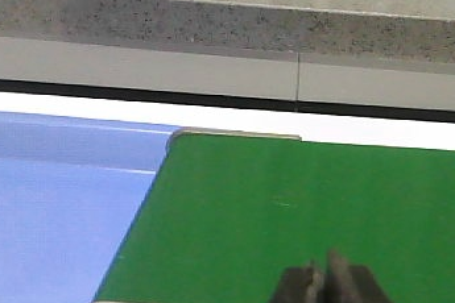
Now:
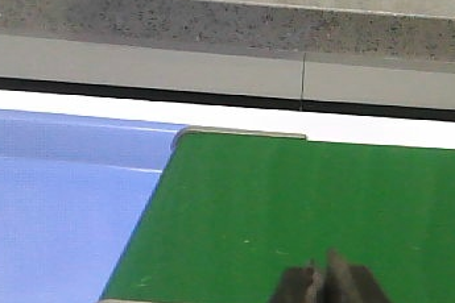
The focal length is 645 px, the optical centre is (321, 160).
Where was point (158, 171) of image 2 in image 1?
[152, 173]
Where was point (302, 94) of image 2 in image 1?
[296, 95]
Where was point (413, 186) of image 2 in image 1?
[409, 187]
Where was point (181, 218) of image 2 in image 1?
[176, 219]
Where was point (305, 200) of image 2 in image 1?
[300, 201]
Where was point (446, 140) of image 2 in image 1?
[442, 141]
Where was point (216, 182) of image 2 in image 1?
[212, 183]
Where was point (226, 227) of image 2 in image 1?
[221, 228]
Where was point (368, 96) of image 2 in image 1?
[364, 98]
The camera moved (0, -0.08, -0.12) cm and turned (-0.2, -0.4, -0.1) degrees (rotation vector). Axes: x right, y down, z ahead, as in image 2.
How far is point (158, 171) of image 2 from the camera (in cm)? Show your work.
Match in image 1: (152, 173)
Lens distortion: small
Without the rotation = (152, 173) rotated by (0.2, 0.4, 0.1) degrees = (157, 170)
Shift in x = 157 - 158 = -1 px, too small to triangulate
Estimated depth ≈ 46.9 cm
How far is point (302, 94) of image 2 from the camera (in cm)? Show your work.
Match in image 1: (296, 95)
Lens distortion: small
Without the rotation = (296, 95) rotated by (0.2, 0.4, 0.1) degrees = (301, 93)
Shift in x = 301 - 302 = -1 px, too small to triangulate
Estimated depth ≈ 58.1 cm
